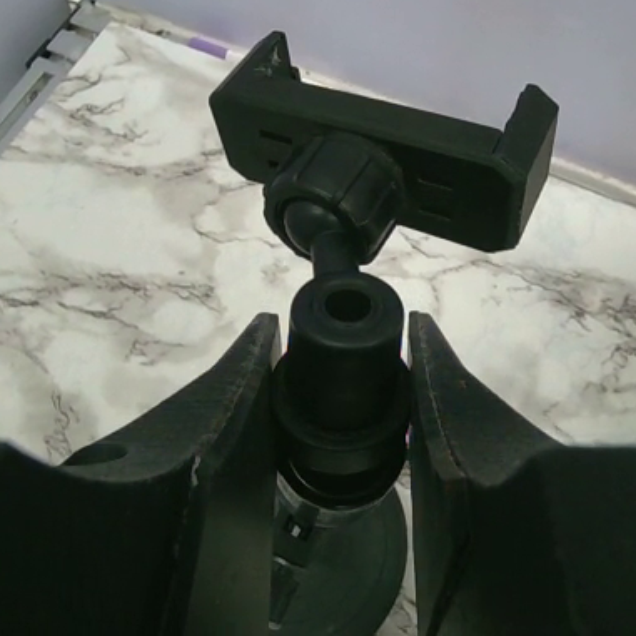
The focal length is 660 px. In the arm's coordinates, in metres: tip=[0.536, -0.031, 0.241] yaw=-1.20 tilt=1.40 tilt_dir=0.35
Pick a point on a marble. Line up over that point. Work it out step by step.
Marble: at (111, 256)
Spot straight below the gripper: (348, 329)
Offset right in the picture ~ -0.125 m
Offset up in the picture ~ 0.130 m
Picture right, in the arm's axes = (cos(yaw), sin(yaw)) = (cos(-1.20), sin(-1.20)) = (0.362, -0.932)
Picture up, in the arm's axes = (-sin(yaw), cos(yaw)) = (0.932, 0.362)
Move = offset right * picture right + offset up * picture up = -0.125 * (0.362, -0.932) + 0.130 * (0.932, 0.362) = (0.076, 0.164) m
Goal = tip + move = (0.536, -0.031) + (0.076, 0.164) = (0.612, 0.133) m
Length of the move = sqrt(0.076**2 + 0.164**2) = 0.181 m
Lined up before moving (within 0.02 m)? 0.181 >= 0.02, so no
